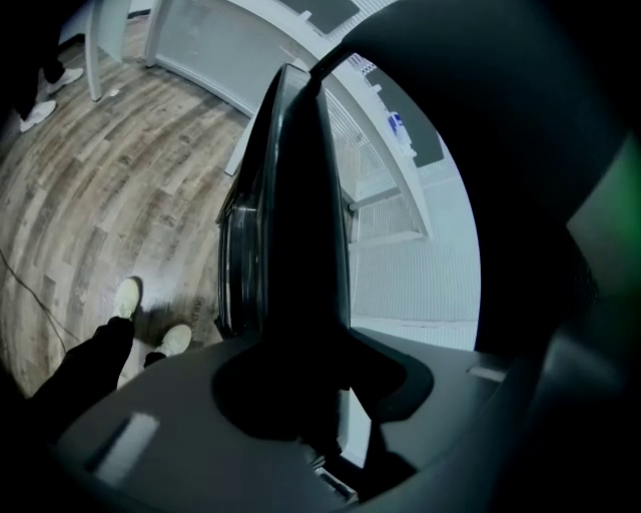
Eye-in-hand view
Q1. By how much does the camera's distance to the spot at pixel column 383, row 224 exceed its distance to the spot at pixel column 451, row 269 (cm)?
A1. 55.6 centimetres.

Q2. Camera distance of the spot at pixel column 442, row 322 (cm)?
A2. About 73.2 centimetres.

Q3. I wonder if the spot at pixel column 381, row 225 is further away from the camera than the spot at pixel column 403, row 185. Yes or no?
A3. Yes.

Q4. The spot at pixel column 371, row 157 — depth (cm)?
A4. About 114.3 centimetres from the camera.

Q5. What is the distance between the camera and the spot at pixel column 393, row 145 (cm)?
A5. It's roughly 45.8 centimetres from the lens.

